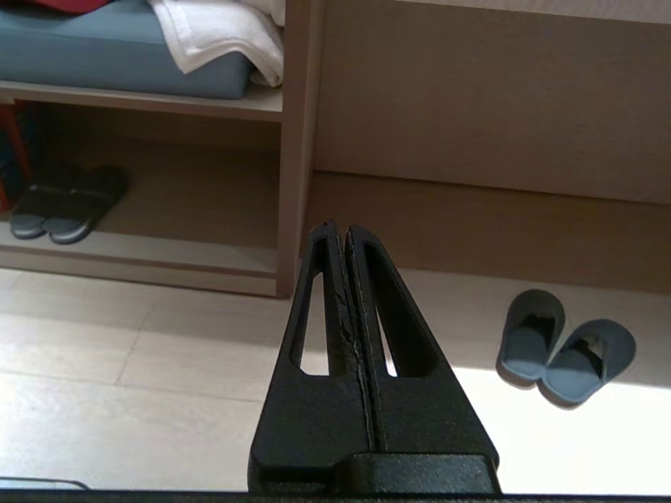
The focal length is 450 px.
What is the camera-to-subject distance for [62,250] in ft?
2.989

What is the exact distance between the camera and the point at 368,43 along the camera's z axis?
111.8cm

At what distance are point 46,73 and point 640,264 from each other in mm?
1336

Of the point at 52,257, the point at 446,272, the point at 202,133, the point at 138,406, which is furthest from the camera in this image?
the point at 202,133

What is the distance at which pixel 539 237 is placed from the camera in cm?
120.4

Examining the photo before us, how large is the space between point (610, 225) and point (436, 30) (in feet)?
2.306

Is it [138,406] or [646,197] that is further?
[646,197]

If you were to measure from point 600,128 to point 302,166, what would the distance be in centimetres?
89.7

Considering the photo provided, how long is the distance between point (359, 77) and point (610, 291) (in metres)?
0.798

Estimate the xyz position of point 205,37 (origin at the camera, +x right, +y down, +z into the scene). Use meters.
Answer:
(-0.192, -0.316, 0.656)

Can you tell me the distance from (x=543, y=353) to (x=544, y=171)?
621 millimetres

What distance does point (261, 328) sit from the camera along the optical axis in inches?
35.89

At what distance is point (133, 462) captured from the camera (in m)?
0.687

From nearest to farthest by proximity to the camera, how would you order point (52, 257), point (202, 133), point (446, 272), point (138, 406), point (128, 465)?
point (128, 465) → point (138, 406) → point (52, 257) → point (446, 272) → point (202, 133)

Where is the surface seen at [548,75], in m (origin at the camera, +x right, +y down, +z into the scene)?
(0.520, -0.434, 1.143)

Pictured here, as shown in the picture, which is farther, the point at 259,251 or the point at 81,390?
the point at 259,251

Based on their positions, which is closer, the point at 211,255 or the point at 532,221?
the point at 211,255

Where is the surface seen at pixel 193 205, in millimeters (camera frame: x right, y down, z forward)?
(-338, -108, 1053)

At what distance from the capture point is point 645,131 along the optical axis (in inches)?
48.04

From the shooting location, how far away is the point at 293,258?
89.3 cm

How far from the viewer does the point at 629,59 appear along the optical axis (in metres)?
1.108

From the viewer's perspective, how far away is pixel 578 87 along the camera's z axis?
1157mm

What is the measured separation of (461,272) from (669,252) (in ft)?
1.886
